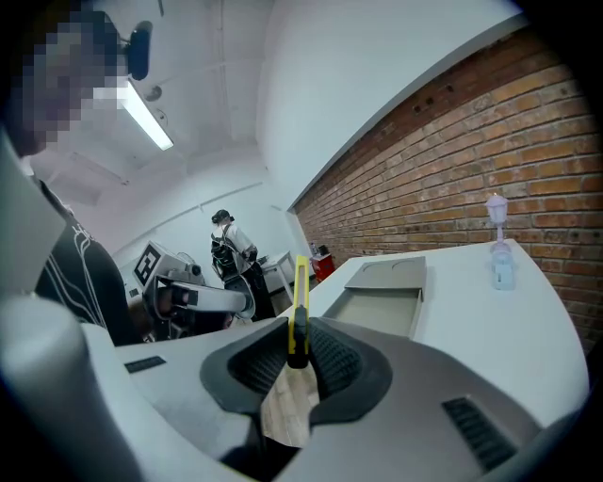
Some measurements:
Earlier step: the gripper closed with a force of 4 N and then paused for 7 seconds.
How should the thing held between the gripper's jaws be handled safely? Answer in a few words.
Hold the handle, keep blade retracted
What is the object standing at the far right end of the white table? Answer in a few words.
A small pale purple and blue lamp-shaped item
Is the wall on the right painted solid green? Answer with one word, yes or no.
No
What depth does the camera see the spot at pixel (291, 123) at?
approx. 115.0 cm
Guess how far the spot at pixel (306, 175) is from the lens.
approx. 133.9 cm
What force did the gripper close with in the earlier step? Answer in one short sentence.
The gripper closed with a force of 4 N.
